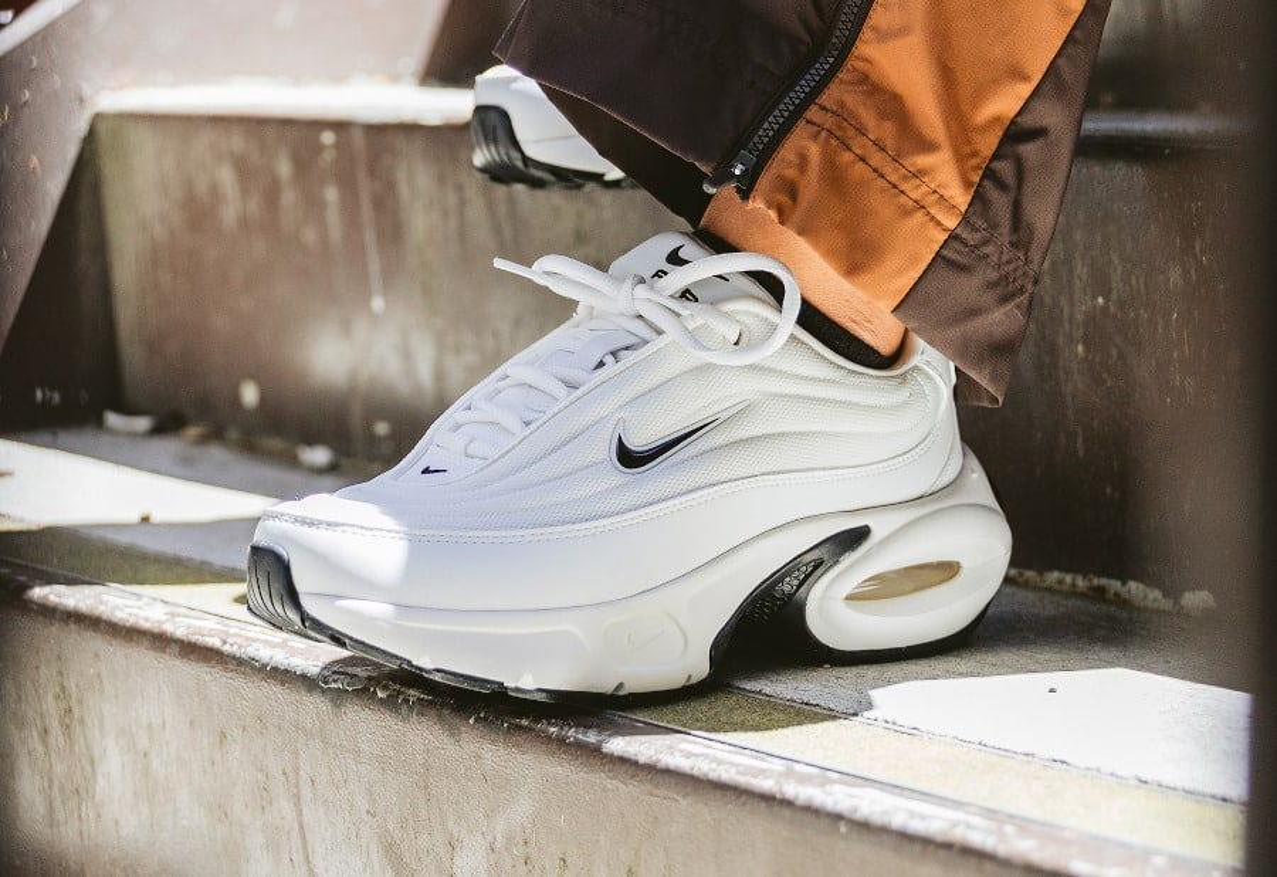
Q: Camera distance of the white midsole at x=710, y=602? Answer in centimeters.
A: Approx. 72.6 centimeters.
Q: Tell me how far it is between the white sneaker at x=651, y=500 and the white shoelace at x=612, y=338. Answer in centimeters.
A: Approx. 6.6 centimeters.
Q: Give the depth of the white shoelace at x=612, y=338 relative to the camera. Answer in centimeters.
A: Approx. 74.4 centimeters.
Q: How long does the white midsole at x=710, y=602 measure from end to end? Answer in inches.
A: Approx. 10.1 inches.
